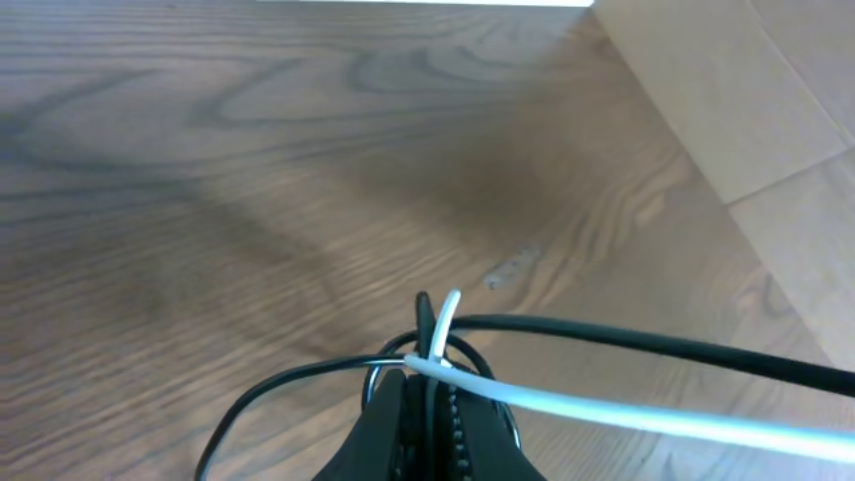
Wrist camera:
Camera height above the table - 28 cm
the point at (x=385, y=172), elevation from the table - 0 cm
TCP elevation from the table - 19 cm
